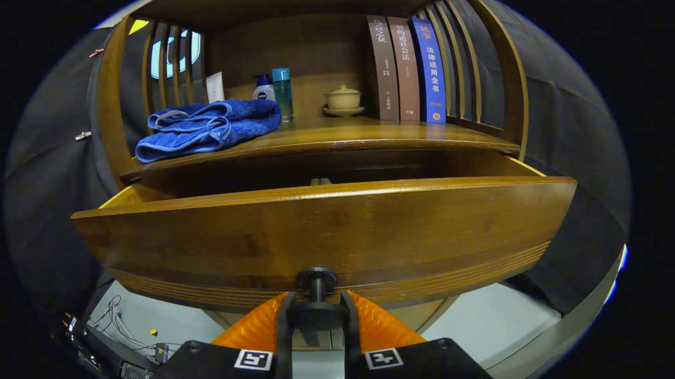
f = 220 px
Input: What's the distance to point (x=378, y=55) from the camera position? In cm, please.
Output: About 30.5 centimeters from the camera.
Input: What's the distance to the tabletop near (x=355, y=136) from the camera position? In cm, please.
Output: About 22.2 centimeters from the camera.
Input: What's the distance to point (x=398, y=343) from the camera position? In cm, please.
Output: About 6.7 centimeters from the camera.
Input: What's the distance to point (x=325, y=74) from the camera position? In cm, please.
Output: About 45.4 centimeters from the camera.
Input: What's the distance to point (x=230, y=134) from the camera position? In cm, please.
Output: About 20.7 centimeters from the camera.
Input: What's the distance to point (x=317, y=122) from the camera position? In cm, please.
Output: About 36.8 centimeters from the camera.
